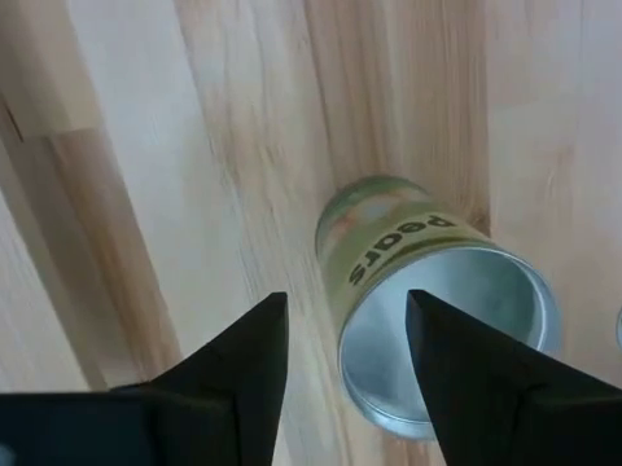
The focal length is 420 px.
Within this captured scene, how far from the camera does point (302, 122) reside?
0.193 m

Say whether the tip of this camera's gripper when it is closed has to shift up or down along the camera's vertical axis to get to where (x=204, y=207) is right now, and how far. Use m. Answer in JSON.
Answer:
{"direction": "up", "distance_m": 0.033}

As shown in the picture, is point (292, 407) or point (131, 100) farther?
point (292, 407)

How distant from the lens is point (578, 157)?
0.680 ft

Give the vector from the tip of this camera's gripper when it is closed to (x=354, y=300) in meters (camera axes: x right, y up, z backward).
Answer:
(0.003, 0.001, -0.011)

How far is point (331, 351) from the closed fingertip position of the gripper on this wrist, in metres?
0.134

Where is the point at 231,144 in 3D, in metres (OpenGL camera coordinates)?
(-0.037, 0.041, -0.194)

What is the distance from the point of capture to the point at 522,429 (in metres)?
0.059

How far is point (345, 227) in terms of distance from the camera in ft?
0.545

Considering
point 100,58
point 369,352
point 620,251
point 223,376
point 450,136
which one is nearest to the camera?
point 223,376

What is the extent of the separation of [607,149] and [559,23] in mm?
66

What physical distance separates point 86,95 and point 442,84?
0.522ft

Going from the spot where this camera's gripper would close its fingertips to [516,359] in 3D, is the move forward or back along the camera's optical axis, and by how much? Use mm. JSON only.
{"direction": "back", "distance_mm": 41}

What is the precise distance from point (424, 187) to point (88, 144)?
6.26 inches

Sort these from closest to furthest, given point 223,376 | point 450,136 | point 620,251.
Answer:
point 223,376
point 450,136
point 620,251

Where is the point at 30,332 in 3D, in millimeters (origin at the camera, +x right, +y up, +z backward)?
(-115, -41, -169)

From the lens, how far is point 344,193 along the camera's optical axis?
0.202 metres

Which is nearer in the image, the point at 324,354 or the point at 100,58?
the point at 100,58

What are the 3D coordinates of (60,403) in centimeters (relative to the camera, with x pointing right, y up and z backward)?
(-2.1, -1.4, -3.5)

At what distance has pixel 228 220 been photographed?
0.206 m

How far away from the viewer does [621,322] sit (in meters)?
0.239

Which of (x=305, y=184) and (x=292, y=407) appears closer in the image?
(x=305, y=184)

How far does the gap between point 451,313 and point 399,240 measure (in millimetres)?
42

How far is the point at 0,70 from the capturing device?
6.98 inches

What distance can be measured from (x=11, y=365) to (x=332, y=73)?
7.33 inches

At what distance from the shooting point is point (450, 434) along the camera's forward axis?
0.082 metres

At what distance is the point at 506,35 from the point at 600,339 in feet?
0.596
